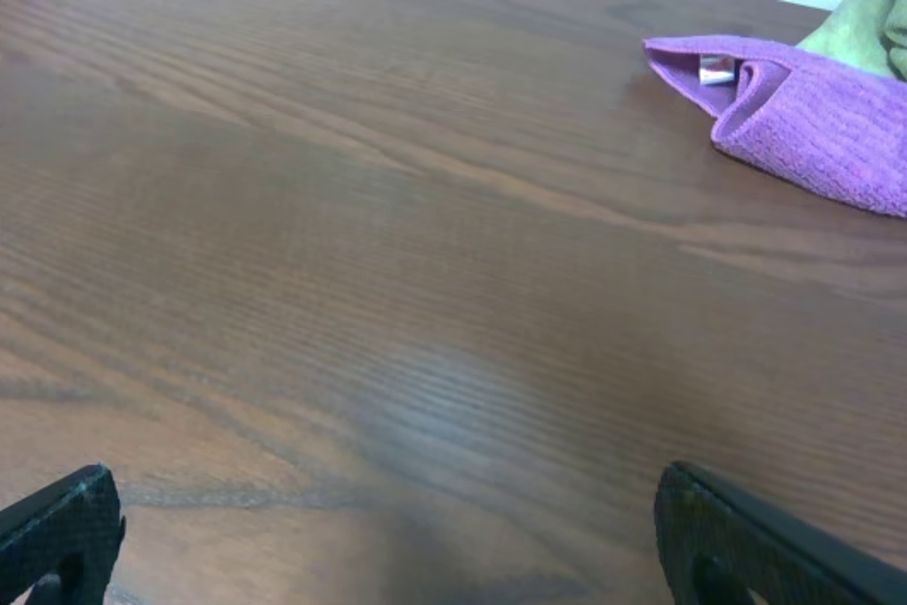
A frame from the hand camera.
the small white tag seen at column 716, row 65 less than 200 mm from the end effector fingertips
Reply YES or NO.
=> NO
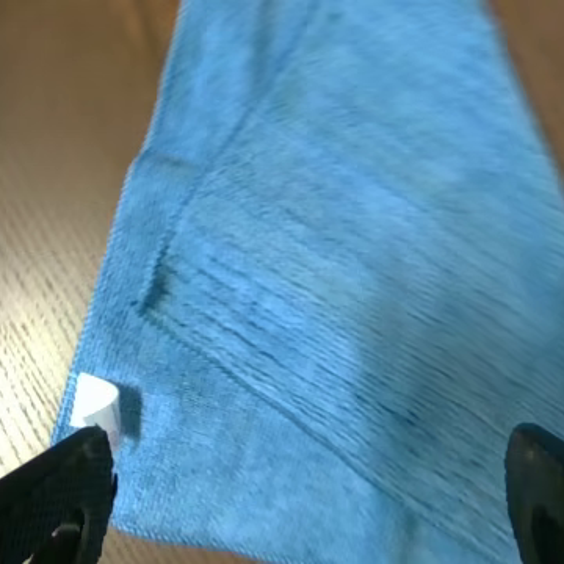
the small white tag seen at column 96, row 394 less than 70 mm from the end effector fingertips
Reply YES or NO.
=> NO
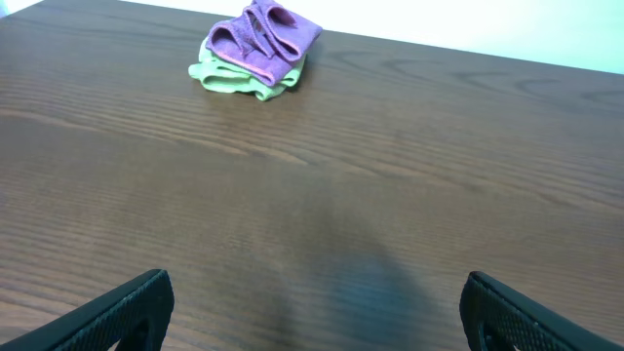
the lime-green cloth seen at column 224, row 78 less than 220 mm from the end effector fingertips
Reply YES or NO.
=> NO
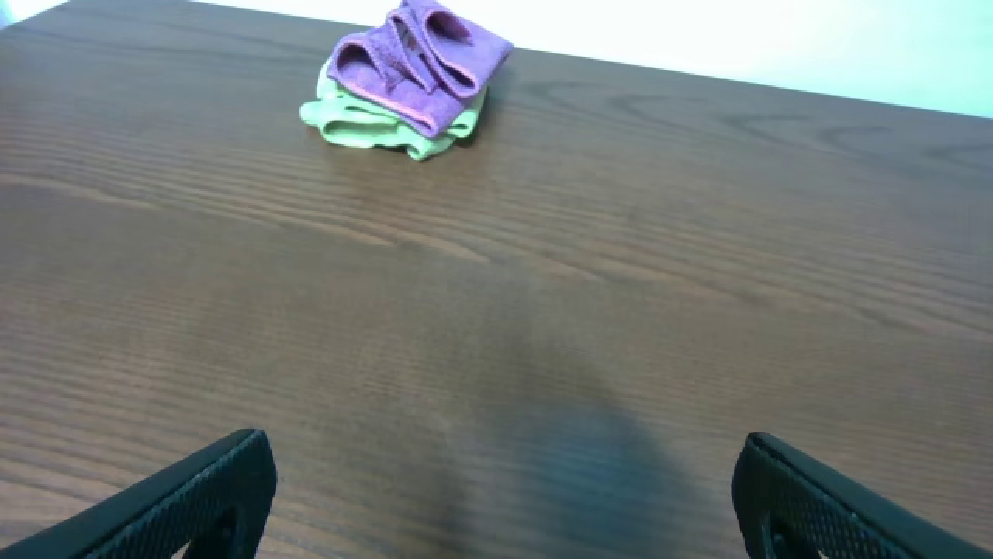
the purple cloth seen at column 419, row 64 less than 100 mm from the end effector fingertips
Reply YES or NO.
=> NO
